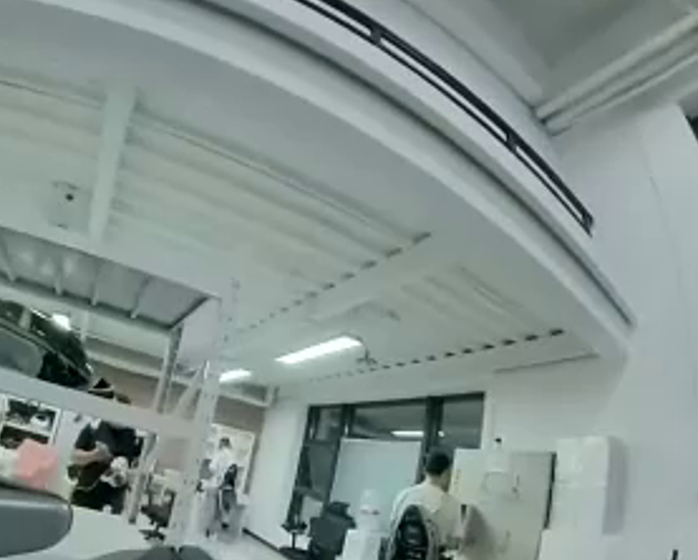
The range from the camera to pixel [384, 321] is 3.65m.
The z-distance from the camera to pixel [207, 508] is 4.53m.
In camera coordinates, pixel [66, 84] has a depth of 1.43m.
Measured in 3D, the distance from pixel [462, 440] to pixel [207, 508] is 3.50m.
